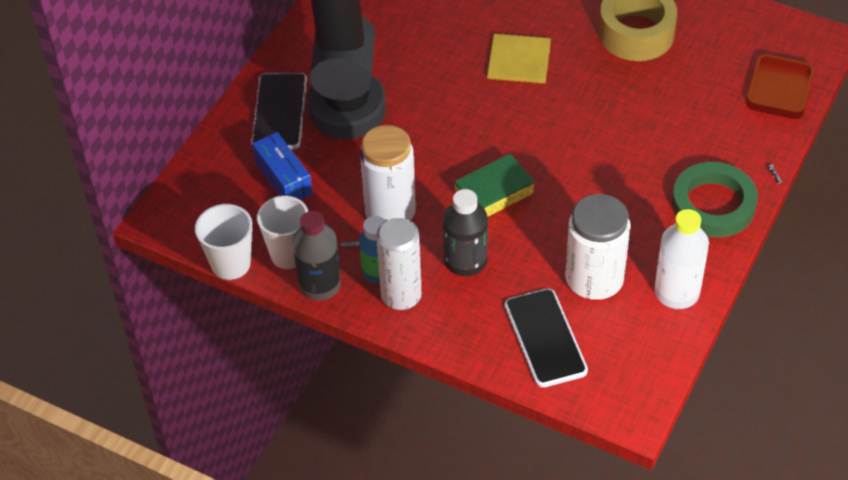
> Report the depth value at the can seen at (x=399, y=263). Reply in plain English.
About 2.10 m from the camera.
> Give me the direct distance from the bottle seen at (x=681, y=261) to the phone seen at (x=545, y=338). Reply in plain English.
I'd say 0.20 m.
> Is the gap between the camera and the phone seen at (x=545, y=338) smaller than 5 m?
Yes
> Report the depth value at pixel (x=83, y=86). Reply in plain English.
Estimated at 2.07 m.
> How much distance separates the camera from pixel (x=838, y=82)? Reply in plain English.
Maybe 2.41 m.
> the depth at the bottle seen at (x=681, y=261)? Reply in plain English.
Depth: 2.09 m.
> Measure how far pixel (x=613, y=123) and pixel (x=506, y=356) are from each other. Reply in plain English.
Estimated: 0.43 m.
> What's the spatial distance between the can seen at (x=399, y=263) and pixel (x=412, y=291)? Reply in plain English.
I'd say 0.07 m.
